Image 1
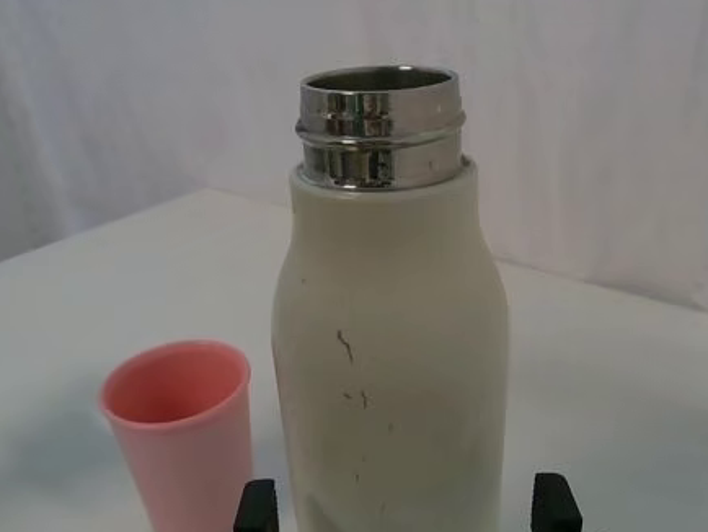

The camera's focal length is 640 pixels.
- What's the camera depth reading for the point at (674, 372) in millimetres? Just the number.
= 408
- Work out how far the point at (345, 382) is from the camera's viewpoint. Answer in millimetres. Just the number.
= 154
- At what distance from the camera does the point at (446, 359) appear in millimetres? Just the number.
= 152
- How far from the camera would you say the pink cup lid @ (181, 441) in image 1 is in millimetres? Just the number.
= 271
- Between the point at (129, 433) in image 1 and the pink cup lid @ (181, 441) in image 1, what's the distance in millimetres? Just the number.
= 22
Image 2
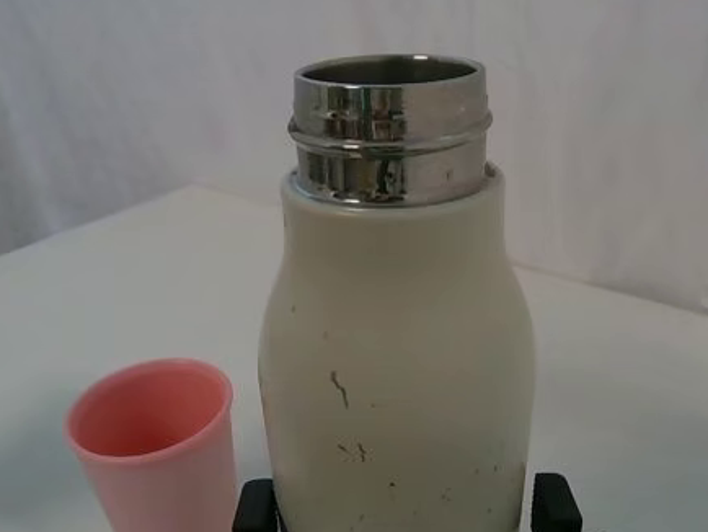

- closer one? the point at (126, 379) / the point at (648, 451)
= point at (126, 379)
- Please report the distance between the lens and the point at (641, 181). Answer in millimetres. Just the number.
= 446
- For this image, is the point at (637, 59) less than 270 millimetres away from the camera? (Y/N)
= N
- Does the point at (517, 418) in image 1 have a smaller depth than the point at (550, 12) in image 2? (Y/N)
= Y
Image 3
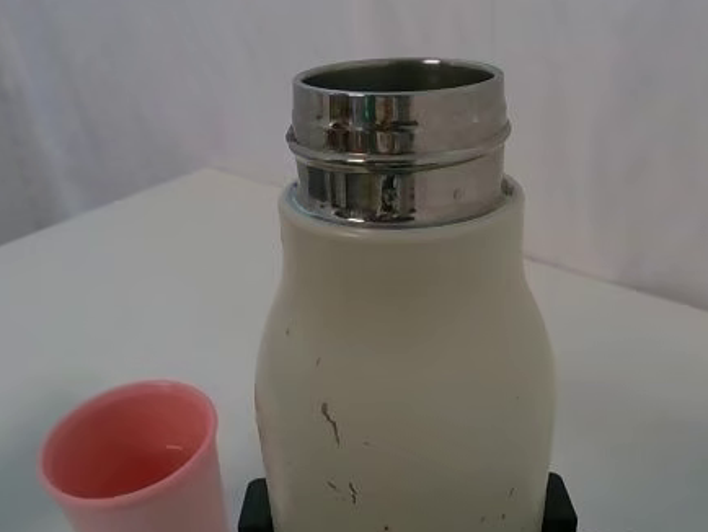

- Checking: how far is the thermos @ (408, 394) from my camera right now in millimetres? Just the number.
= 115
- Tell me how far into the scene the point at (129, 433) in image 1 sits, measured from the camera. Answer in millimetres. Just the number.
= 269
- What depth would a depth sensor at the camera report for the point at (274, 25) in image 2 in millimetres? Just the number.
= 578
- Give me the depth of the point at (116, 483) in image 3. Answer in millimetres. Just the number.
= 278
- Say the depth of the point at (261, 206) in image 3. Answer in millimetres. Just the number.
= 649
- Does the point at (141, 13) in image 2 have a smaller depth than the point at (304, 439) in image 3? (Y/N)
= N
